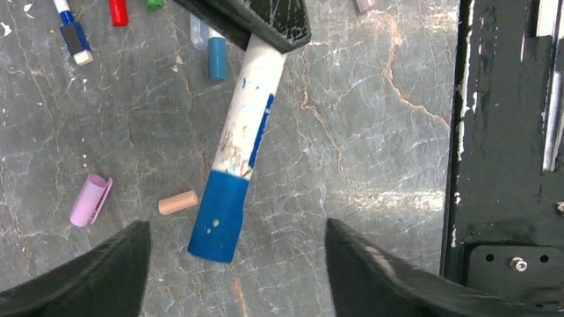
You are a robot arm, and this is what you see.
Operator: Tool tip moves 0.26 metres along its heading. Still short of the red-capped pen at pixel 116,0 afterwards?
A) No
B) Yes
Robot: A
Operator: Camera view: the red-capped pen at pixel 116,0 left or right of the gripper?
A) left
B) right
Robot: A
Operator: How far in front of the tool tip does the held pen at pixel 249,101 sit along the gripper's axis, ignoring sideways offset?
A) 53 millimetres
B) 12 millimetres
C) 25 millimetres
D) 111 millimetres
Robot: C
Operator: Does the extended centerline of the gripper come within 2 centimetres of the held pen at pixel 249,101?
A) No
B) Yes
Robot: A
